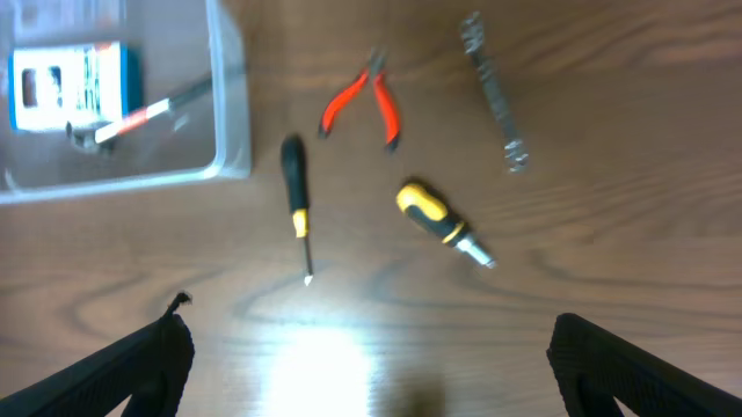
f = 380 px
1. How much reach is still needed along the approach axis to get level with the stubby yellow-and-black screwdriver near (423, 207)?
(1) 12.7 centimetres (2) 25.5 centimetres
(2)
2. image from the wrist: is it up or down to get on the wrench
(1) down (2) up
(2)
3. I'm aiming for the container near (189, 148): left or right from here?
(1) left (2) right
(1)
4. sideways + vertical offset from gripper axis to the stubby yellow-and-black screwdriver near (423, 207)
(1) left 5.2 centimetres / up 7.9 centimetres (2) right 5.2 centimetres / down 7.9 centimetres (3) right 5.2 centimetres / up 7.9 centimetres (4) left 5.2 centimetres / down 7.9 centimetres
(2)
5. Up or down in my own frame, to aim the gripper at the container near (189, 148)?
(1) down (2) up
(1)
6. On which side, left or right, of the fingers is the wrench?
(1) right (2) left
(1)
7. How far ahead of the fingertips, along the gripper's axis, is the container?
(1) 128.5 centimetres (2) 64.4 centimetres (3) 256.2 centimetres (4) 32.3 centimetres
(4)
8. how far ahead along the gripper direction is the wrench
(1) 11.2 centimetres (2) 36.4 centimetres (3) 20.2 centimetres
(2)
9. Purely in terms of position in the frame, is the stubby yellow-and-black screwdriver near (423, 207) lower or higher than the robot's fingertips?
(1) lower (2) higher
(2)
